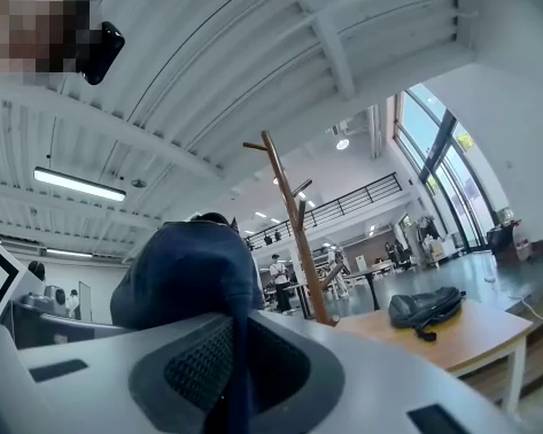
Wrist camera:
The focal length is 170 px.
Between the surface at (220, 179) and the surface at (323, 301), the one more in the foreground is the surface at (323, 301).
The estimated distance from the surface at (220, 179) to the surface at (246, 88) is 1.3 m.
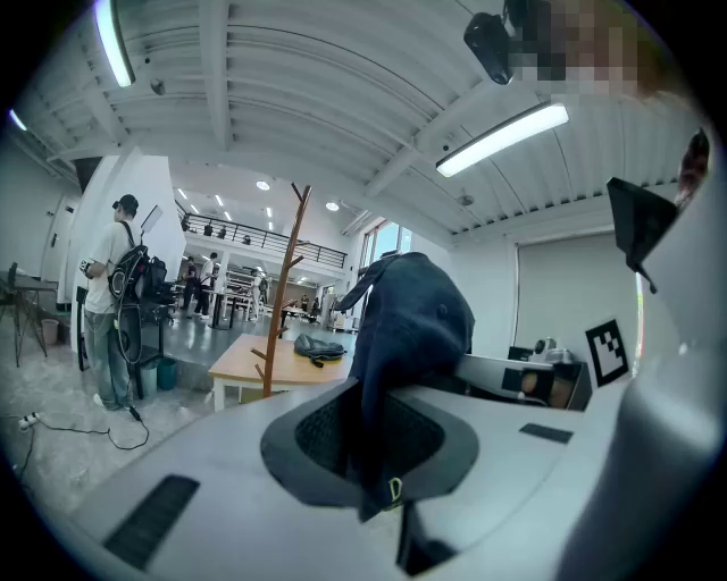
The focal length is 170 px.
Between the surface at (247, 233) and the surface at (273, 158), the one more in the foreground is the surface at (273, 158).
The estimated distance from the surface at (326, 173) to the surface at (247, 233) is 6.4 m.
